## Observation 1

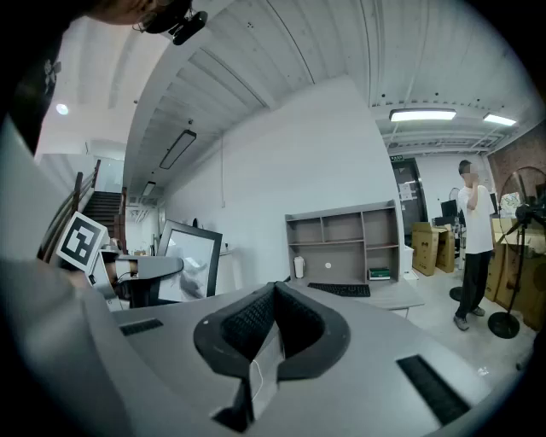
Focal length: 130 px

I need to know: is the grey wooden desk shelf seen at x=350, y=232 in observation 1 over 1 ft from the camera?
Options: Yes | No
Yes

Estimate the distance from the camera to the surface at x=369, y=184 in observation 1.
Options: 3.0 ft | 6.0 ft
3.0 ft

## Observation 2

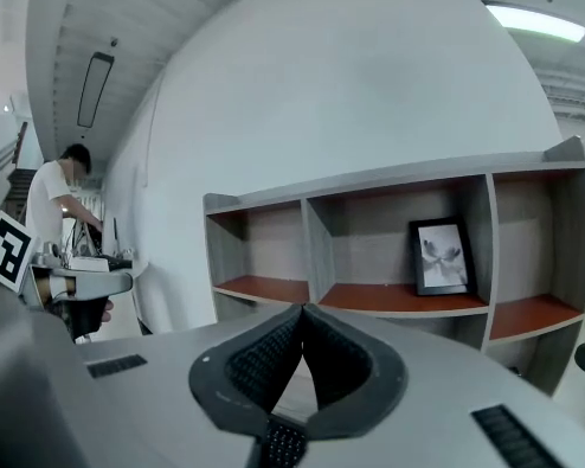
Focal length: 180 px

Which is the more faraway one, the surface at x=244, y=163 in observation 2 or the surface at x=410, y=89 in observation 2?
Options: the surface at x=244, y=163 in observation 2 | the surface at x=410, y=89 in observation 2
the surface at x=244, y=163 in observation 2

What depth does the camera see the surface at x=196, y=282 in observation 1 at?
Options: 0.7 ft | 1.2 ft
0.7 ft

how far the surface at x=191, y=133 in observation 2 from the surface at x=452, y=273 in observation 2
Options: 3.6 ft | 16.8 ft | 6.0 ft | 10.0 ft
3.6 ft

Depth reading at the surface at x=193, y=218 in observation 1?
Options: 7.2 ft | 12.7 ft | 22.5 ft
7.2 ft

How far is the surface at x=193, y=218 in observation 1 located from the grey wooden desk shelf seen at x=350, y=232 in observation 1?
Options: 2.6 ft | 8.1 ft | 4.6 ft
8.1 ft

